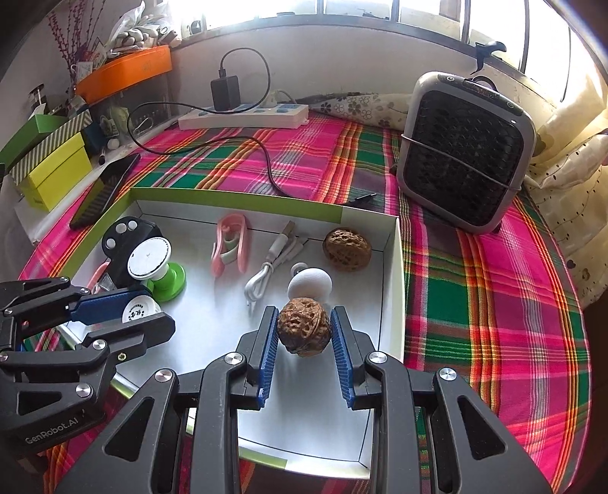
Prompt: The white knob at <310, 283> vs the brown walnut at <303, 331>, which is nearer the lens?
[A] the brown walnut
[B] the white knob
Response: [A] the brown walnut

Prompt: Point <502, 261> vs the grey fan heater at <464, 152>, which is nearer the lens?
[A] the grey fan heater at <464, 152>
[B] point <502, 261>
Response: [A] the grey fan heater at <464, 152>

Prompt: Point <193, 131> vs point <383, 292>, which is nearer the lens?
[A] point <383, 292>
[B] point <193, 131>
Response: [A] point <383, 292>

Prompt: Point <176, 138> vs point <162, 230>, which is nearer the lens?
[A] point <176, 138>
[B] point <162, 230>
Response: [B] point <162, 230>

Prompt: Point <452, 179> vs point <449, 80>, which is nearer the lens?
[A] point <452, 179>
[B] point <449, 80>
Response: [B] point <449, 80>

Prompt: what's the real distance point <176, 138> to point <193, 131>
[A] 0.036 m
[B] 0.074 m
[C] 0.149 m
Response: [A] 0.036 m

